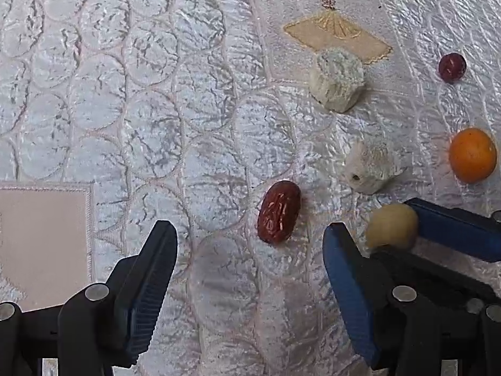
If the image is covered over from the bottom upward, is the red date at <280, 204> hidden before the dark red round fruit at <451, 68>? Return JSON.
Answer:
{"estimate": "yes"}
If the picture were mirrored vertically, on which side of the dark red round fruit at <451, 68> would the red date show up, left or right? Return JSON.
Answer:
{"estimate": "left"}
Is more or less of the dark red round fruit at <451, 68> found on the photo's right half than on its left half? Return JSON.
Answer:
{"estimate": "more"}
